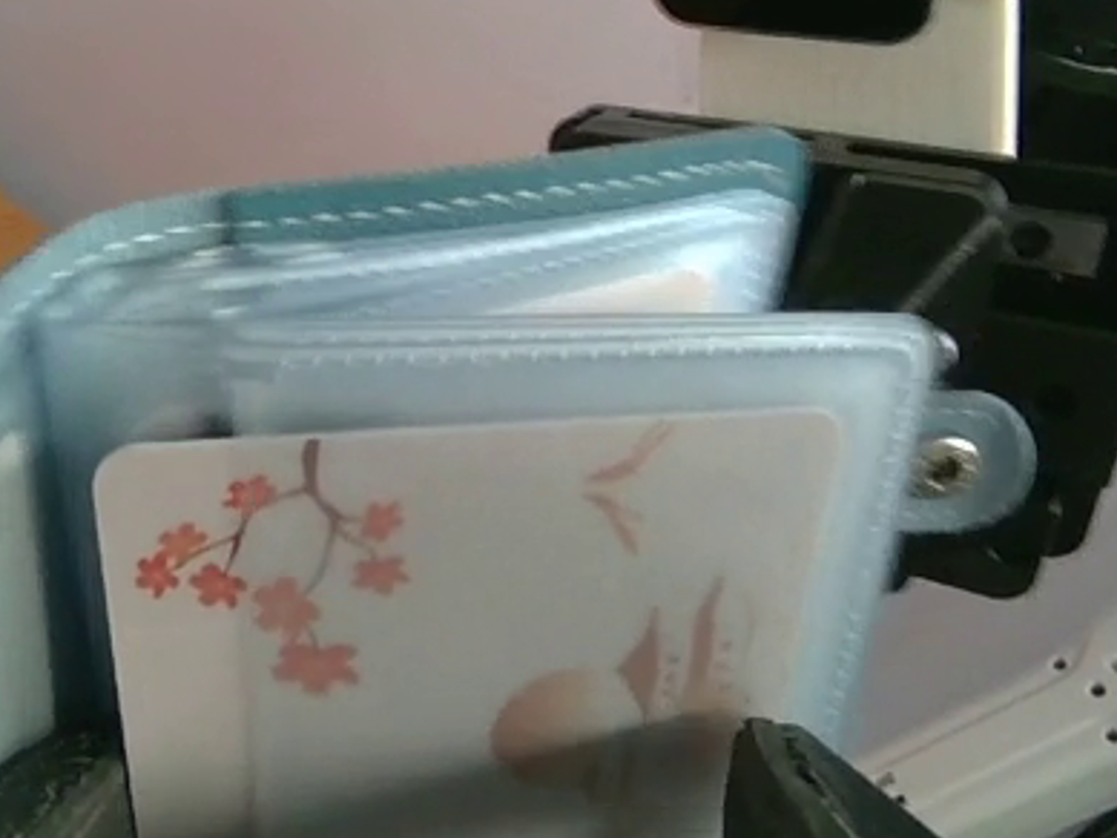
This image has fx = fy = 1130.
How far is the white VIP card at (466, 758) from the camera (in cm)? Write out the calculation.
Actual size ≈ 4.8 cm
Edges: (130, 775), (726, 746)
Size in pixels = √((726 - 130)² + (775 - 746)²) = 597 px
Distance = focal length × actual size / size in pixels = 1130 × 4.8 / 597 = 9.1 cm
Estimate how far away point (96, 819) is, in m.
0.083
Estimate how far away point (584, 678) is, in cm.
8.9
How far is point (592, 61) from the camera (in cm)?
70.3
